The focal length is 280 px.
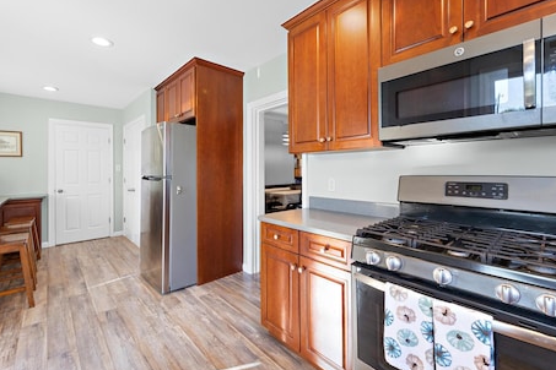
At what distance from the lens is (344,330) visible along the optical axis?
1.58 m

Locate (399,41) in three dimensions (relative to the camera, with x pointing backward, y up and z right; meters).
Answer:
(-1.52, 0.80, 0.66)

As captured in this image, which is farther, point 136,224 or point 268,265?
point 136,224

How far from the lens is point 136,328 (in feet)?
7.35

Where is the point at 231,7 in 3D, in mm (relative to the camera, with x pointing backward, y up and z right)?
(-1942, 1297, -346)

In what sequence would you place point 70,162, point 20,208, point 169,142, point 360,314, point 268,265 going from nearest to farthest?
point 360,314 < point 268,265 < point 169,142 < point 20,208 < point 70,162

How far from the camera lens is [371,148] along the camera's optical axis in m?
1.84

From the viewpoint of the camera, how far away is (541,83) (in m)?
1.11

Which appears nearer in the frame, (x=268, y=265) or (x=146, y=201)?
(x=268, y=265)

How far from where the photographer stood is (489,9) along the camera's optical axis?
4.03 ft

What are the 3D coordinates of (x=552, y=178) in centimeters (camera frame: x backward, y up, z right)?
(-135, 4, 125)

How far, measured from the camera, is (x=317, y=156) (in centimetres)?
242

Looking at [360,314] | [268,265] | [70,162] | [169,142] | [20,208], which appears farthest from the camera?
[70,162]

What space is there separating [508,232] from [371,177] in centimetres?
80

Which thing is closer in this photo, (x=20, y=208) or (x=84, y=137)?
(x=20, y=208)

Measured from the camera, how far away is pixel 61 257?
3881 millimetres

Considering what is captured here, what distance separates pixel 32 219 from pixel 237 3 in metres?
3.57

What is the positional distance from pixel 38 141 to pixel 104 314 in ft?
11.5

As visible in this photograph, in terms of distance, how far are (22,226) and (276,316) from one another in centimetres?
299

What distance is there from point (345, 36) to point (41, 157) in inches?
196

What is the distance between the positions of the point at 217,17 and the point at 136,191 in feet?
11.5

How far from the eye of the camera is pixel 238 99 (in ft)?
10.9

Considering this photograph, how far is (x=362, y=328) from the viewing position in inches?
55.2
